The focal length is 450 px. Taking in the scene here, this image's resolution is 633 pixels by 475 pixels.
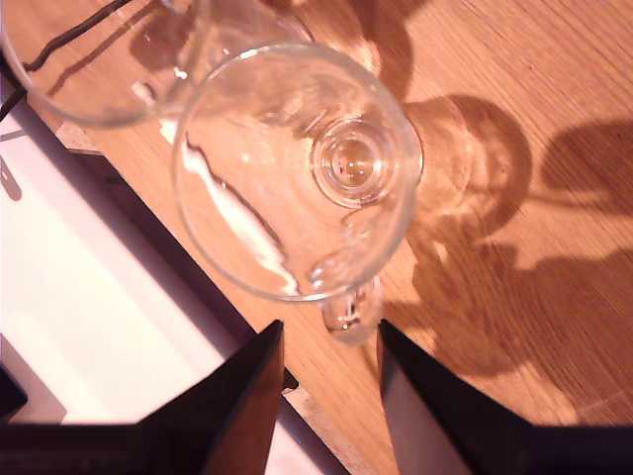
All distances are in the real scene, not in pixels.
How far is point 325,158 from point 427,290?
0.266 feet

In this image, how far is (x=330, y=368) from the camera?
0.239m

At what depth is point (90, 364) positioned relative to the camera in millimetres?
276

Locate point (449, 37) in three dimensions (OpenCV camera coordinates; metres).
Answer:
(0.055, -0.087, 0.196)

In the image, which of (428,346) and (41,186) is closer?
(428,346)

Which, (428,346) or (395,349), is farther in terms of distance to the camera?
(428,346)

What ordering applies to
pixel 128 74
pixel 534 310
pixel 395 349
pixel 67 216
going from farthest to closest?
pixel 67 216 > pixel 128 74 > pixel 534 310 > pixel 395 349

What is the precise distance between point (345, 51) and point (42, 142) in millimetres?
185

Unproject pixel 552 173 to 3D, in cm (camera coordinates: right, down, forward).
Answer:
(10.0, -2.8, 19.7)

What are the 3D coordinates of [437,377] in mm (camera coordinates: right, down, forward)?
(24, 30, 95)

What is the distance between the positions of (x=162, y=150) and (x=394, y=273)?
5.40 inches

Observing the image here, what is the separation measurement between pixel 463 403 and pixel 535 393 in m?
0.158

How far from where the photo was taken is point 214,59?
8.74 inches

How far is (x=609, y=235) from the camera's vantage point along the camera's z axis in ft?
0.644

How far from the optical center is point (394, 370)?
0.354ft

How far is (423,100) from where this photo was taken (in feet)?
0.668

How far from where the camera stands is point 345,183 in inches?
8.54

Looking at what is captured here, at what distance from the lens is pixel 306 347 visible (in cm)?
24.1

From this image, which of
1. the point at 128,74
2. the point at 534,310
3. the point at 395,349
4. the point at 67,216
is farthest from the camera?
the point at 67,216

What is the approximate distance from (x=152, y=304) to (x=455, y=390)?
21.2 cm

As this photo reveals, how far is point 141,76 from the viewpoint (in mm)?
234

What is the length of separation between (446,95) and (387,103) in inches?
1.03

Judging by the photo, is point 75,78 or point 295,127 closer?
point 295,127
